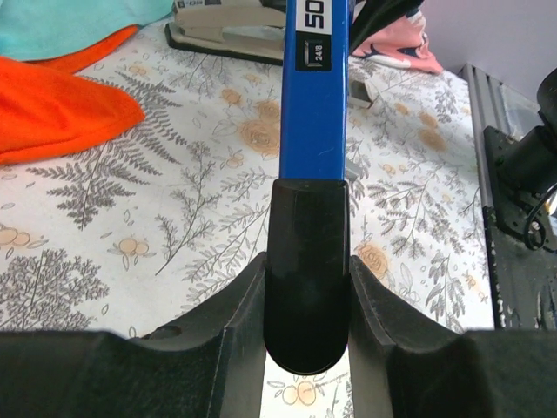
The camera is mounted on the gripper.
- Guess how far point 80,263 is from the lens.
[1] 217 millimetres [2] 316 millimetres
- 1
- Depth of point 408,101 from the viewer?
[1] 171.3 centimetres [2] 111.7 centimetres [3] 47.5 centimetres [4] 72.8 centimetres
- 3
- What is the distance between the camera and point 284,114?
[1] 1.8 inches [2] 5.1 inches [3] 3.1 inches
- 2
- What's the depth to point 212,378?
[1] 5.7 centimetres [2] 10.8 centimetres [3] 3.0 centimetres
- 1
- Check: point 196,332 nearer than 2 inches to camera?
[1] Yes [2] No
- 2
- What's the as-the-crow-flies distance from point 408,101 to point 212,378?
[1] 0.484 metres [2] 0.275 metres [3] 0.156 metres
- 1
